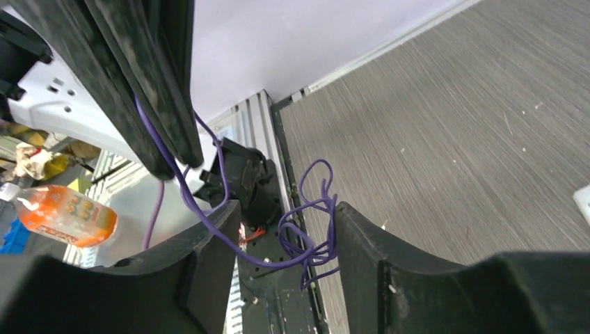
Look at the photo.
Prompt: what depth is the spot at (344, 165) at
Response: 18.2in

Prompt: Distance of the spot at (76, 23) from the lens?
Response: 2.7in

Prompt: Is the spot at (232, 306) nearer the camera than the spot at (238, 53), or is it the reverse?
Response: the spot at (232, 306)

